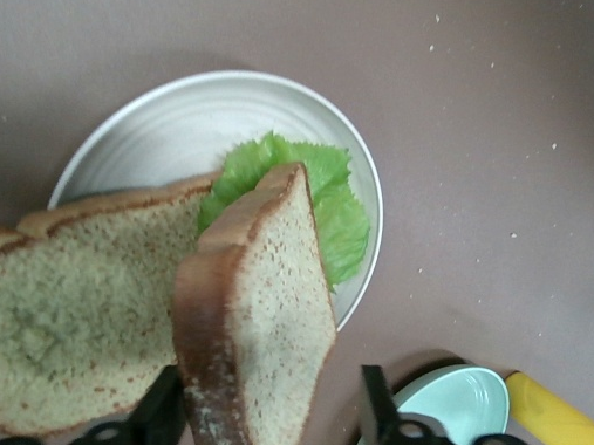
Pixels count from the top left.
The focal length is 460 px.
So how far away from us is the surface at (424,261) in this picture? approximately 0.369 m
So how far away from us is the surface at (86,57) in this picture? approximately 0.213 m
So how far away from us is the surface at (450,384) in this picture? approximately 0.426 m
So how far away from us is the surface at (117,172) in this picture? approximately 0.223 m
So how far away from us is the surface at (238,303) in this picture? approximately 0.141 m
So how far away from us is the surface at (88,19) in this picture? approximately 0.208 m
